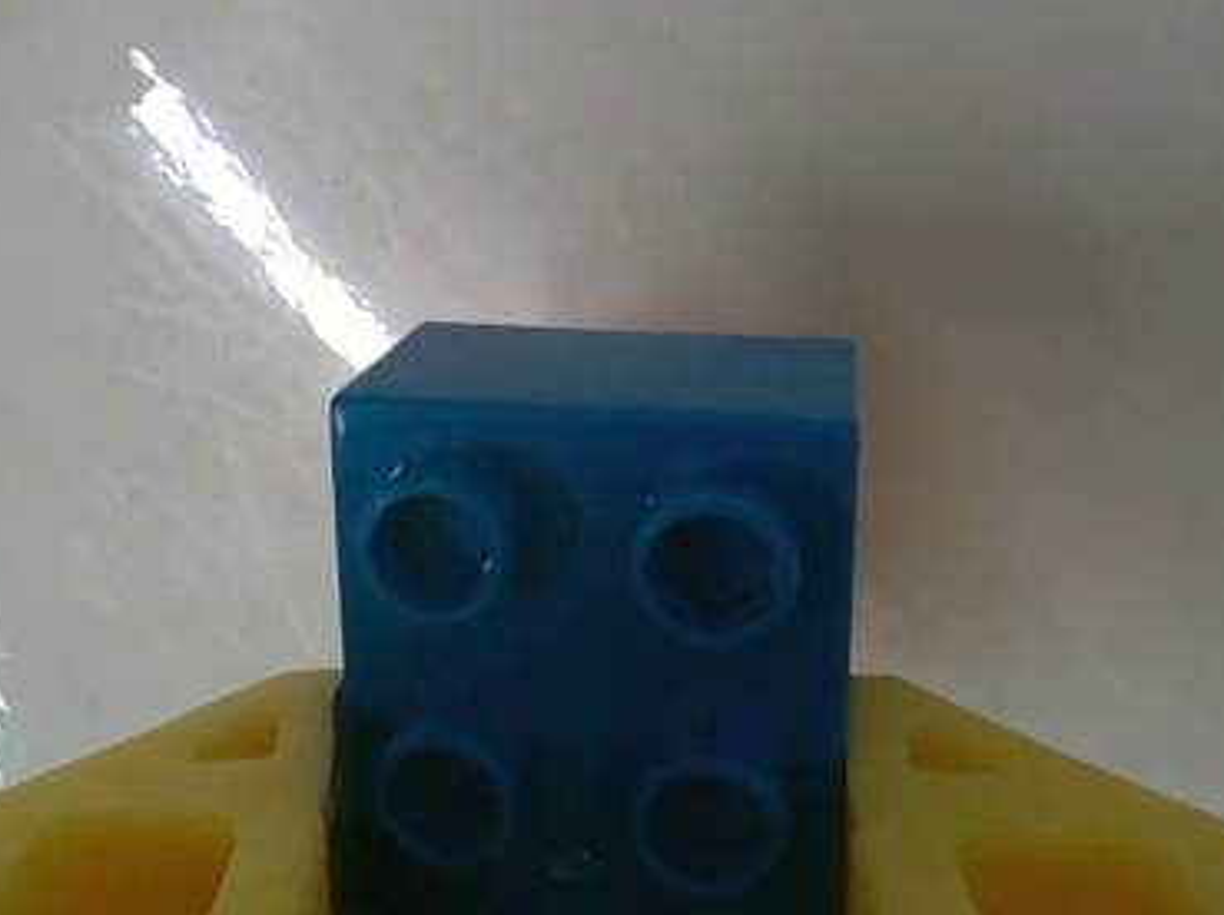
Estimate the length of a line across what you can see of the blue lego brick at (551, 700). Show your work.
Actual size ≈ 3.1 cm
Edge pixels: (340, 698), (848, 703)
Size in the image = sqrt((848 - 340)^2 + (703 - 698)^2) = 508 px
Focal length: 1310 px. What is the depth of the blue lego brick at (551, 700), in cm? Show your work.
Distance = focal length * actual size / size in the image = 1310 * 3.1 / 508 = 8.0 cm
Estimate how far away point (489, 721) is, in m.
0.078
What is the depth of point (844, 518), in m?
0.074
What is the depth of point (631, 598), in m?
0.076
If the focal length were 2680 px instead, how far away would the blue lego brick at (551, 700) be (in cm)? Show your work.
Distance = focal length * actual size / size in the image = 2680 * 3.1 / 508 = 16.4 cm
